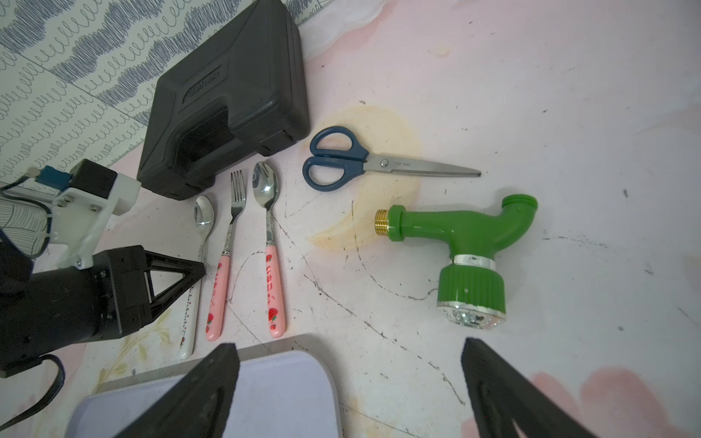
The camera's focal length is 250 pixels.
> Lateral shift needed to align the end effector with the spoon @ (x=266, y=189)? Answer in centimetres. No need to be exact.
Left by 9 cm.
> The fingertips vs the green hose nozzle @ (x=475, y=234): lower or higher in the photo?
Lower.
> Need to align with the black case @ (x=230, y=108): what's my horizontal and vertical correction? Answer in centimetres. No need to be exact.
Left by 13 cm / up by 7 cm.
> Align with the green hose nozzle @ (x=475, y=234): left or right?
Right.
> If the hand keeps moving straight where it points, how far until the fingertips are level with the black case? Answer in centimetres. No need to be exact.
22 cm.
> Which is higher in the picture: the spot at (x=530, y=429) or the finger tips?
The finger tips.
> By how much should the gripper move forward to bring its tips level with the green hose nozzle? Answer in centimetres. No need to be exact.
8 cm.
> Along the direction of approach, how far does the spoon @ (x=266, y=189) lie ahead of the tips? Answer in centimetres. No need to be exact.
20 cm.
